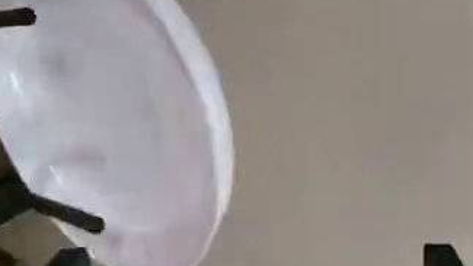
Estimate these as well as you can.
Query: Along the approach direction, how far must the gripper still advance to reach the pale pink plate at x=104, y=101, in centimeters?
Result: 13.9cm
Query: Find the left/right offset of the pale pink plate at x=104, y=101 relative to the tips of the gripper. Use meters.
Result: 0.091m left
